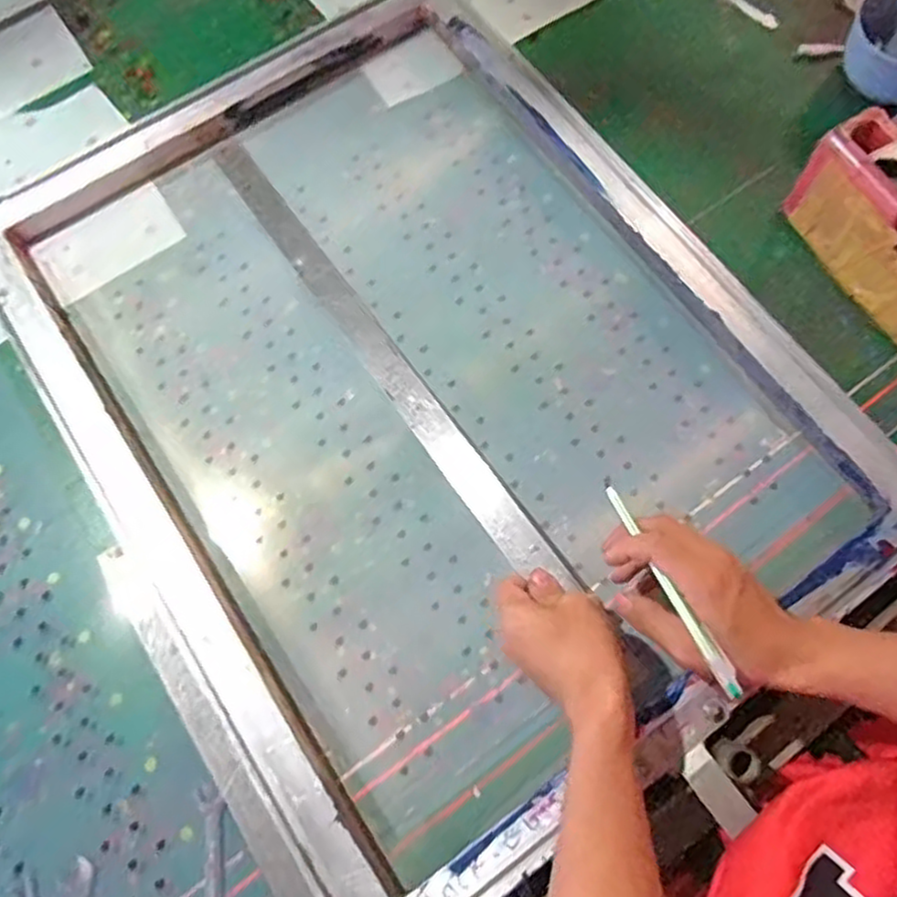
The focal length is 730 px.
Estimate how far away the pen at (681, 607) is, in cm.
48.4
